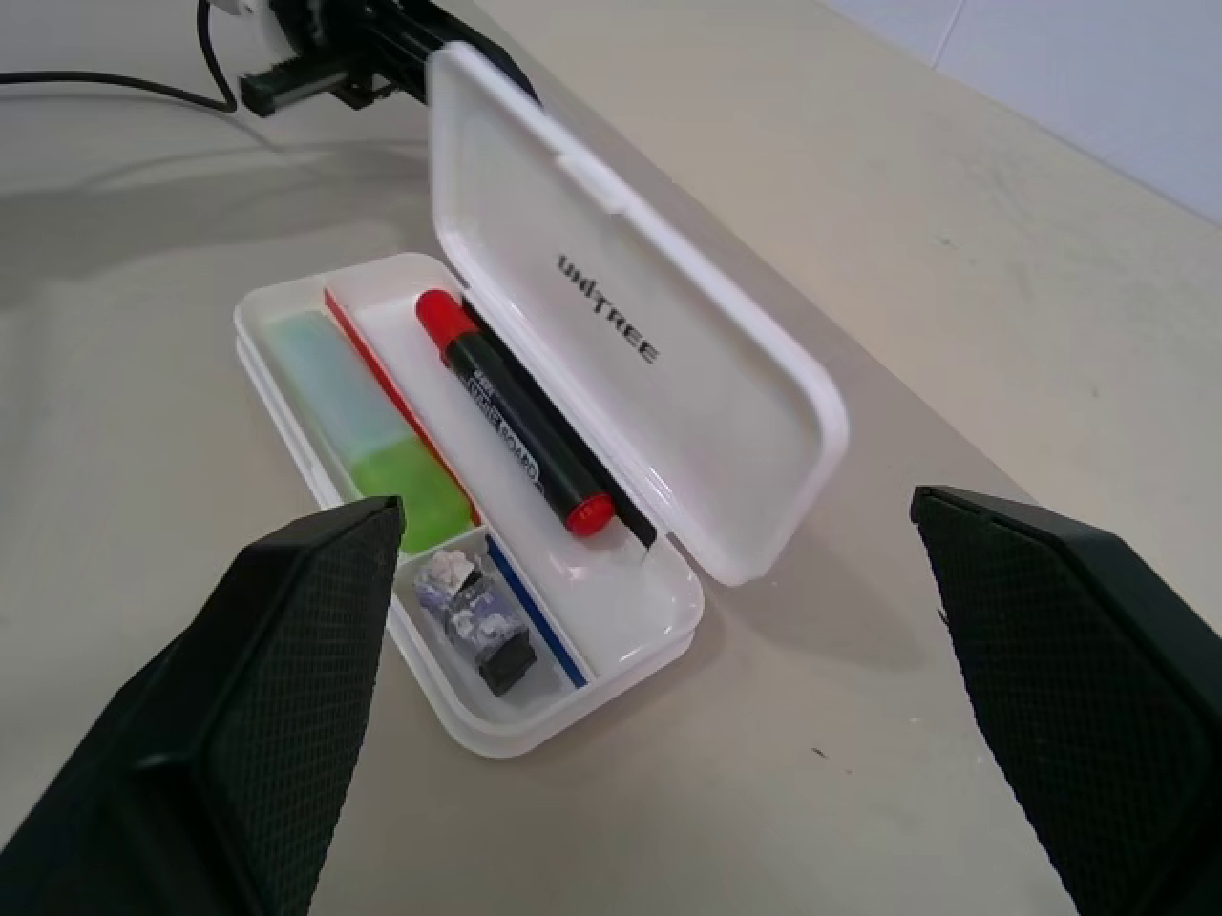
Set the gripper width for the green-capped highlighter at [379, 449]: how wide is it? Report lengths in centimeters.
Approx. 2.7 cm

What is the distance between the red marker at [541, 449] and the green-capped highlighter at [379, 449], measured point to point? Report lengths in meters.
Approx. 0.056 m

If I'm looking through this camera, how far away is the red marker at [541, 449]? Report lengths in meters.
Approx. 0.263 m

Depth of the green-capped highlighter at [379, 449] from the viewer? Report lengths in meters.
Approx. 0.262 m

